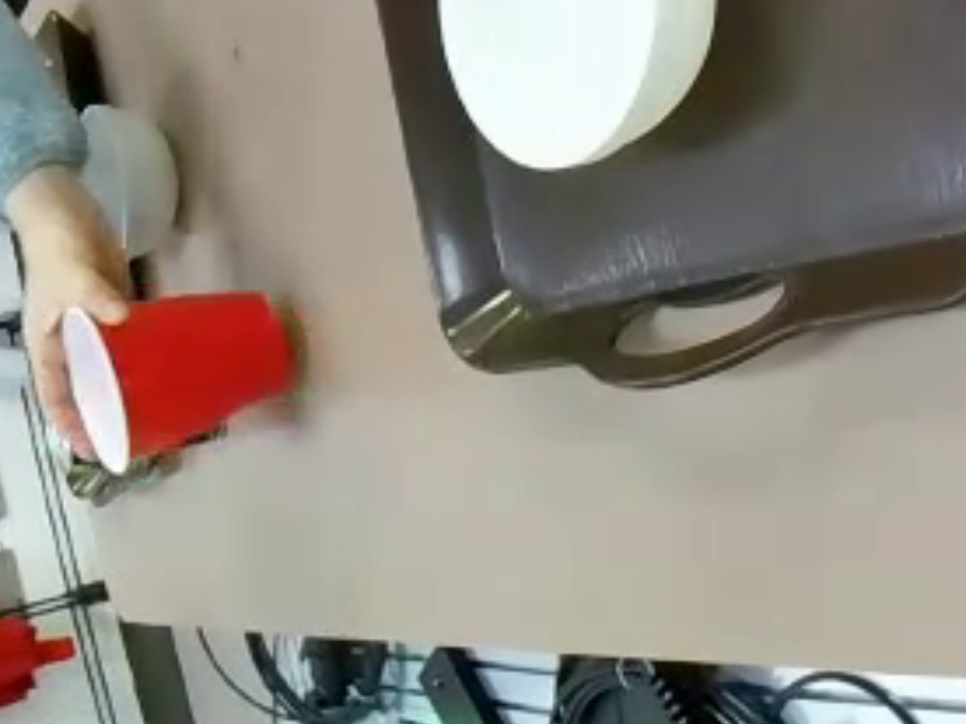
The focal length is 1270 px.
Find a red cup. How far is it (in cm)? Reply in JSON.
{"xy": [162, 375], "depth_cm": 65.6}
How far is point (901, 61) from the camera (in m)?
0.335
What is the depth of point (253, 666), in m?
1.291
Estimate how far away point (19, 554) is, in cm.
445.3
